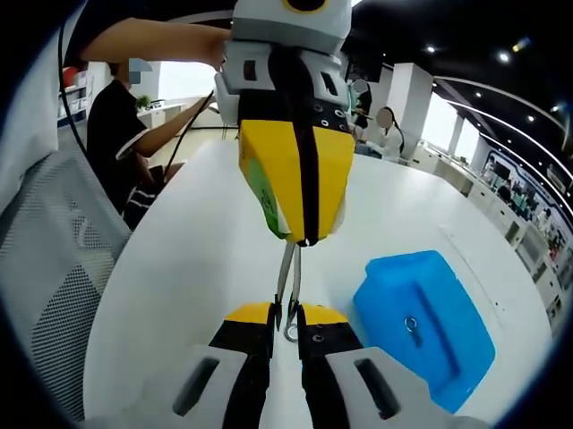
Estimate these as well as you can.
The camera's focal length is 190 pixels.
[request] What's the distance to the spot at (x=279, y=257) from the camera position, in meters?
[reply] Roughly 0.214 m from the viewpoint.
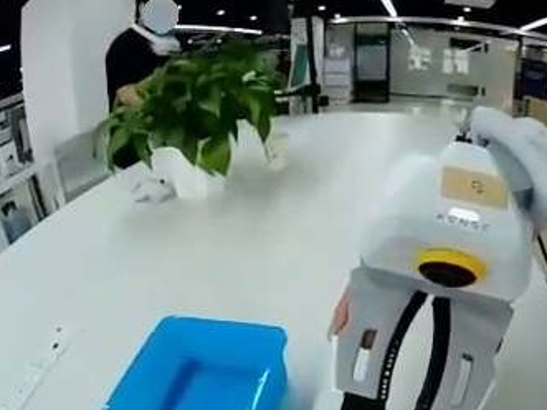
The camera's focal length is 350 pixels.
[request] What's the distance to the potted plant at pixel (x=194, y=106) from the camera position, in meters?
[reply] Roughly 0.617 m from the viewpoint.
